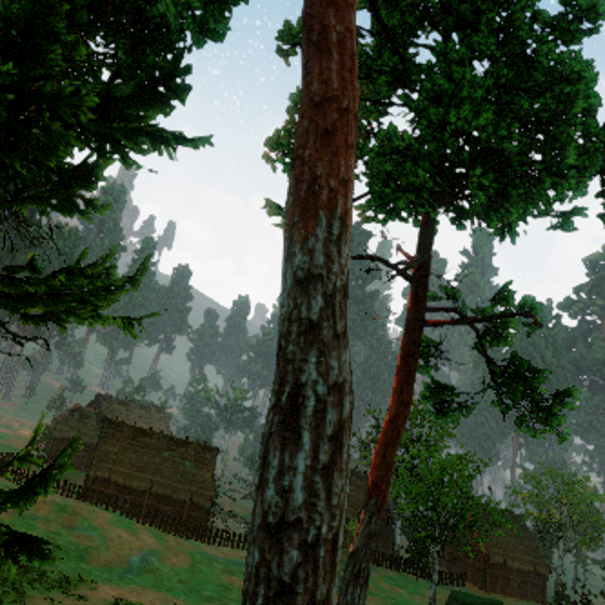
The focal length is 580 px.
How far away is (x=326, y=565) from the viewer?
6.17 meters

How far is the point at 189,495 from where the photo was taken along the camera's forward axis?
59853 mm

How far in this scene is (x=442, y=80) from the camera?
1503 centimetres

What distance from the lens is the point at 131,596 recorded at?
113 ft

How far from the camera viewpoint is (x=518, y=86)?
668 inches

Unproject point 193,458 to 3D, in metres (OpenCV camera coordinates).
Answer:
(-11.76, 15.57, 63.03)

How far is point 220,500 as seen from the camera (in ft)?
257

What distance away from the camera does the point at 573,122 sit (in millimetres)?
14088

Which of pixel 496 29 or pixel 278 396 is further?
pixel 496 29

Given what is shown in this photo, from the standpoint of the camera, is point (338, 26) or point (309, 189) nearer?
point (309, 189)

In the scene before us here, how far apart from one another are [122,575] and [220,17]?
35.5 metres

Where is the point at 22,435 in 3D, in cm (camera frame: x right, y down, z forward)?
(-3592, 1667, 7335)

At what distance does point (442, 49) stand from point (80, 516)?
3955 cm

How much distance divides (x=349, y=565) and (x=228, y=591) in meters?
27.7

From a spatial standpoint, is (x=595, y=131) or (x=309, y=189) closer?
(x=309, y=189)

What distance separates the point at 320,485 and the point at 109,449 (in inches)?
2288

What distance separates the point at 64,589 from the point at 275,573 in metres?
31.0

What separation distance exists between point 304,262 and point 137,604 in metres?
32.3

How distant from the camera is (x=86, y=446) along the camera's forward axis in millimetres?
67896

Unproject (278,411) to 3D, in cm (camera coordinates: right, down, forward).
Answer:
(-31, 109, 651)

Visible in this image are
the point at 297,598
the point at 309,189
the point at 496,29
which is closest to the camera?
the point at 297,598

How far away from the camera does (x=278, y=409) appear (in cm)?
652

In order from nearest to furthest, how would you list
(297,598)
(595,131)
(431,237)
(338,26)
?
(297,598)
(338,26)
(595,131)
(431,237)
